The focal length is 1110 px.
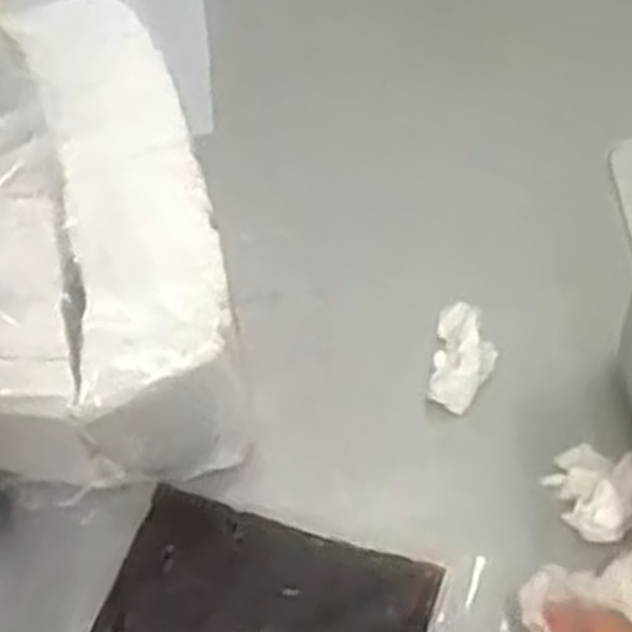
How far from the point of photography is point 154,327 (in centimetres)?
52.8

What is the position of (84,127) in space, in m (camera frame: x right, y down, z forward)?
(-0.124, -0.101, 0.591)

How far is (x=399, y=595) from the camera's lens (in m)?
0.574

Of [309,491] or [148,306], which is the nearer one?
[148,306]

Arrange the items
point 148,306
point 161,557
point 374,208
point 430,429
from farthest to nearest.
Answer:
point 374,208 > point 430,429 > point 161,557 > point 148,306

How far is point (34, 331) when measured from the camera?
527 millimetres

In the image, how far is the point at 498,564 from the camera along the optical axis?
0.600m

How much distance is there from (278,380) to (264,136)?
20.4 cm

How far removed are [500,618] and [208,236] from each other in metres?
0.249

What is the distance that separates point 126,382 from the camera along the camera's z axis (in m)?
0.517

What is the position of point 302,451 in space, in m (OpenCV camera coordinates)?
(-0.008, 0.079, 0.650)

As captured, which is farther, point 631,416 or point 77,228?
point 631,416

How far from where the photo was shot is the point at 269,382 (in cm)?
67.7

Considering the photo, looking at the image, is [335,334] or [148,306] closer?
[148,306]

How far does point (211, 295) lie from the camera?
0.537 metres

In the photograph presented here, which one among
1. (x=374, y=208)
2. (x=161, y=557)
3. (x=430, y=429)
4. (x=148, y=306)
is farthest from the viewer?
(x=374, y=208)

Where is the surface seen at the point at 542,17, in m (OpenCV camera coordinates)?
(0.178, -0.236, 0.878)

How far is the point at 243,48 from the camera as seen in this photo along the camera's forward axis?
2.772ft

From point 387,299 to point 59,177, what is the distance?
24.2cm

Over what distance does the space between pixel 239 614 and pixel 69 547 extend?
0.349 ft

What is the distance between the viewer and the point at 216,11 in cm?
86.4

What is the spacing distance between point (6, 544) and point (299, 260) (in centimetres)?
26.1

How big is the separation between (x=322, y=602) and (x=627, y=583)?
0.517 feet
